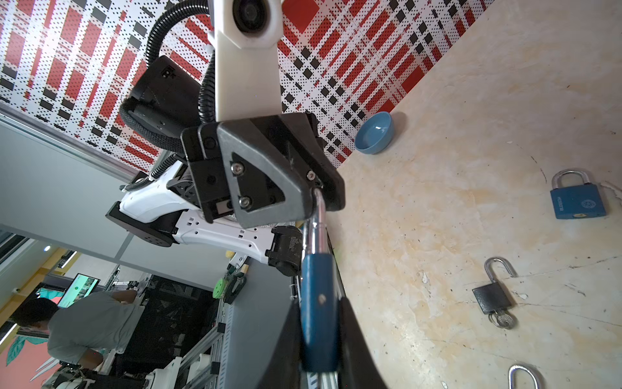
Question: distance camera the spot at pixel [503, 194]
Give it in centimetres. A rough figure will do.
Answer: 33

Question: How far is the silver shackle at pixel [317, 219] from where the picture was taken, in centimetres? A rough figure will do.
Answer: 9

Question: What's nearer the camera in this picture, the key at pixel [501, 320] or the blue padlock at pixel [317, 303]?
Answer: blue padlock

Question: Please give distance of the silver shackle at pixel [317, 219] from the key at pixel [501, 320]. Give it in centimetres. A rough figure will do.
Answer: 31

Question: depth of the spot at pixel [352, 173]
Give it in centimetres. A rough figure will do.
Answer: 63

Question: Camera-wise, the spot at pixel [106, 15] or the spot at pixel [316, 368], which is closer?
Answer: spot at pixel [316, 368]

